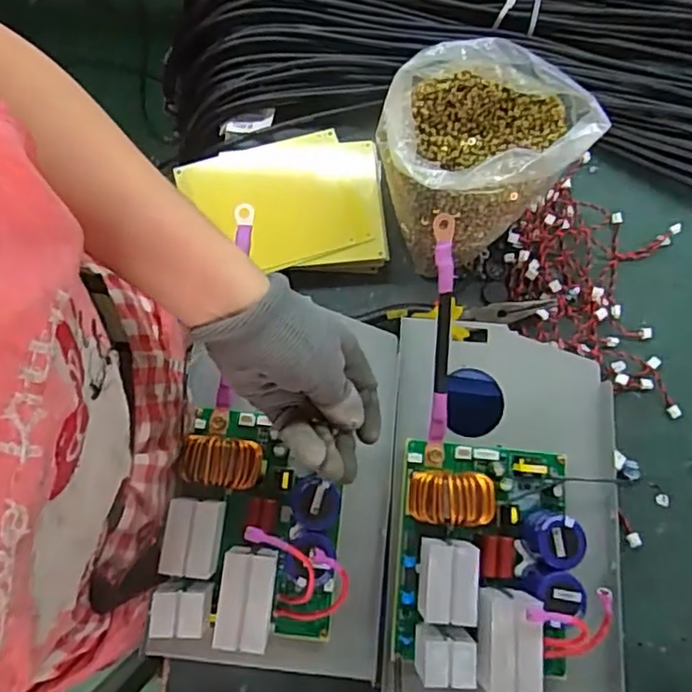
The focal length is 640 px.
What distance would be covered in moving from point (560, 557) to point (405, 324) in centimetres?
20.5

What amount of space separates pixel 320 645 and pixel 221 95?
0.516 metres

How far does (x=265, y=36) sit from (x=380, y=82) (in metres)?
0.135

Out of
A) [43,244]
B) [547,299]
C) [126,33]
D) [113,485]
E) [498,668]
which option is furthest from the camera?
[126,33]

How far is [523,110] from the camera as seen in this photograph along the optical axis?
21.61 inches

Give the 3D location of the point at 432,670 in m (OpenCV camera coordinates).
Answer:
(0.053, 0.195, 0.419)

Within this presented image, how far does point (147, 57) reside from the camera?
144.1cm

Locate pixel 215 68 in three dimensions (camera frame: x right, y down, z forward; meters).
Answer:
(-0.142, -0.303, 0.657)

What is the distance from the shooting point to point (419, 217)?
55.8 cm

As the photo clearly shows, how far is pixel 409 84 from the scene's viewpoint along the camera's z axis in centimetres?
52.0

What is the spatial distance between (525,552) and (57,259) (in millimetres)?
399

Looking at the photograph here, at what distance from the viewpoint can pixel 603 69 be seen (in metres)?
0.638

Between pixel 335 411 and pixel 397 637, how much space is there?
0.617 feet

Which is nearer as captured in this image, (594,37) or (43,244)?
(43,244)

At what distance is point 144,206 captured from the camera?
335 mm

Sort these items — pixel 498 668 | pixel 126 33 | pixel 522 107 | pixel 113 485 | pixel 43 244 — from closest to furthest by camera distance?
1. pixel 43 244
2. pixel 113 485
3. pixel 498 668
4. pixel 522 107
5. pixel 126 33

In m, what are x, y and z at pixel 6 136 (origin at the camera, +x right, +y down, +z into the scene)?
(-0.108, -0.067, 0.195)

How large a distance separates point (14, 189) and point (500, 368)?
1.330ft

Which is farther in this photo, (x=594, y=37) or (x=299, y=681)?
(x=594, y=37)

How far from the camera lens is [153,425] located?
0.410 meters

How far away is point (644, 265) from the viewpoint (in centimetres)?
62.8

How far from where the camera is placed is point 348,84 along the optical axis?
0.624m

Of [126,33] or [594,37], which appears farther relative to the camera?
[126,33]
